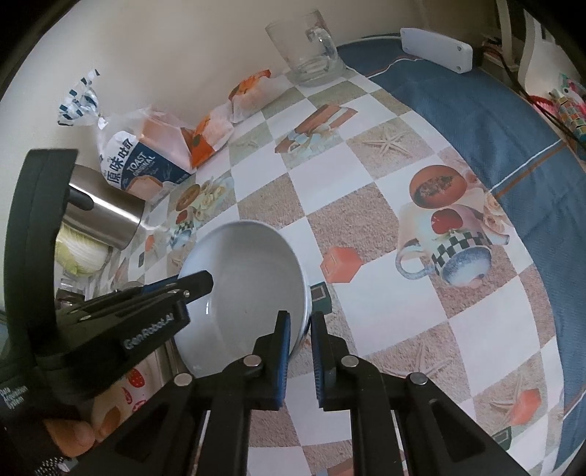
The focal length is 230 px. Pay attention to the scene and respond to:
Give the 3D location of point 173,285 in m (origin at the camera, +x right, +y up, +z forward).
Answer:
(-0.078, -0.017, 0.127)

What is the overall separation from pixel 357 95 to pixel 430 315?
0.830ft

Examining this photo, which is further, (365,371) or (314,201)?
(314,201)

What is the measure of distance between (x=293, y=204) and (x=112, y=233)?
0.384 meters

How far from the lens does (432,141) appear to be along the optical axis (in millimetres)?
158

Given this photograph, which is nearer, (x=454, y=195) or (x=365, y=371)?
(x=365, y=371)

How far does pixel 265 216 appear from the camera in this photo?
21.3 cm

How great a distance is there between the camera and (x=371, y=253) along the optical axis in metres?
0.159

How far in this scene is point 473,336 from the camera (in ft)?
0.356

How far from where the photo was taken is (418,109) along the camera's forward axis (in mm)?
173

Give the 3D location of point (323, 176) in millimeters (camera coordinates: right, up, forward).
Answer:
(25, 76, 198)

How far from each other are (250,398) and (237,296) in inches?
4.13

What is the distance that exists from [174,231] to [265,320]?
0.218m

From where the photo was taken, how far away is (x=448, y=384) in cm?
10.6

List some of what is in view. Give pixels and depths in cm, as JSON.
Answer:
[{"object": "pale bowl", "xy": [249, 293], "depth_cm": 15.6}]

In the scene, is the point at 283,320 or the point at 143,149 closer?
the point at 283,320

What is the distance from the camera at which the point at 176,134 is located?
0.271 meters

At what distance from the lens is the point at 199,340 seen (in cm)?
15.1
